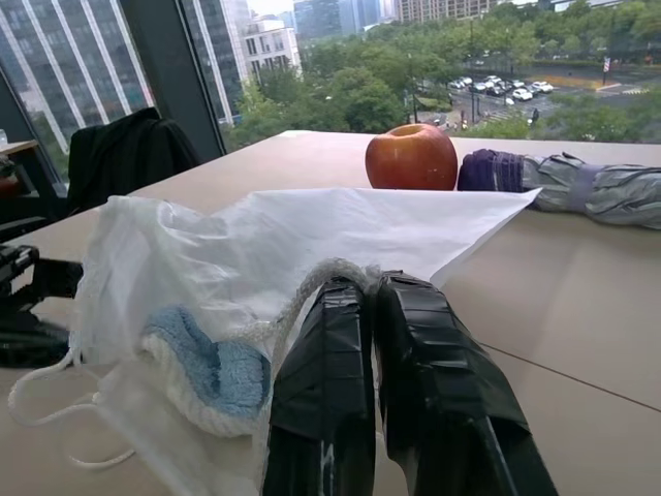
The z-distance from the camera to the towel near (x=212, y=367) is 7.6 inches.
The depth offset of pixel (x=607, y=186) relative to pixel (x=162, y=473) is 4.7 inches.
Of pixel (x=46, y=284) and pixel (x=297, y=226), the one nearer the lens is pixel (x=297, y=226).
From the viewpoint of this photo, pixel (x=95, y=324) is 7.4 inches away.
In this image, the depth of pixel (x=469, y=340) is roughly 2.6 inches.
The 3D distance between pixel (x=95, y=324) and the towel near (x=212, y=367) comes to 2.2 inches.
Measured from the camera, pixel (x=83, y=454) is 8.5 inches away.
